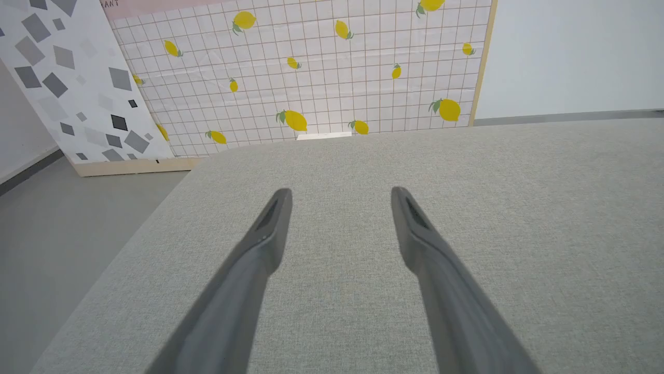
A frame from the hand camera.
[INFO] the point at x=224, y=161 camera range: 47.3 centimetres
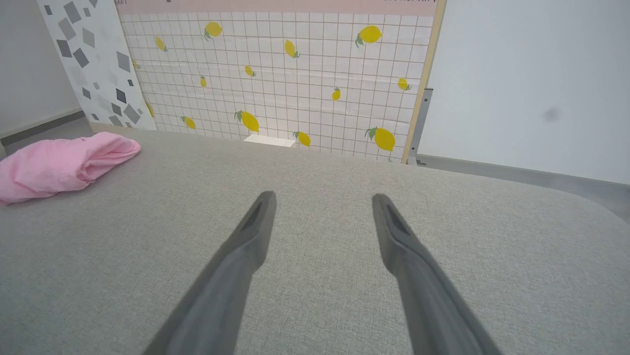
[INFO] the point at x=236, y=32 camera range: 89.4 centimetres
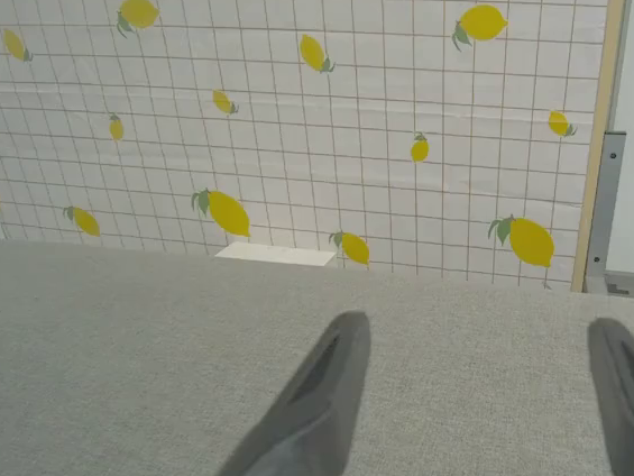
[INFO] the point at x=167, y=359 camera range: 40.4 centimetres
